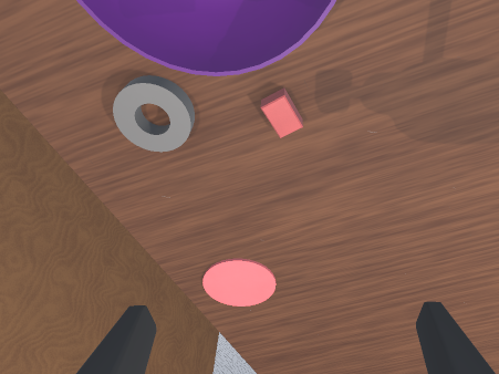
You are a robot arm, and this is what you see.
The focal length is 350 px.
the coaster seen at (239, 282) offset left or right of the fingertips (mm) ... 74 left
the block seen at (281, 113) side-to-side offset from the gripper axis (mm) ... 7 left
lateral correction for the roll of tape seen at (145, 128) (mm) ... 139 left
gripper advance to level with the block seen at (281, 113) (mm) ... 236
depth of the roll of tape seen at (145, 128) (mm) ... 339
